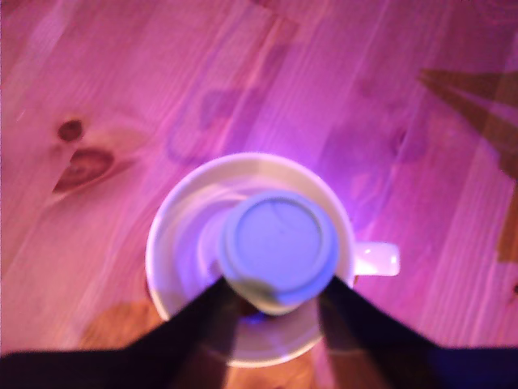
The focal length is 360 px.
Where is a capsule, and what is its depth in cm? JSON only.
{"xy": [277, 247], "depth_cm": 9.6}
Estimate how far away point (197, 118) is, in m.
0.235
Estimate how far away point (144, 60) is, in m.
0.240
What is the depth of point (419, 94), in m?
0.245
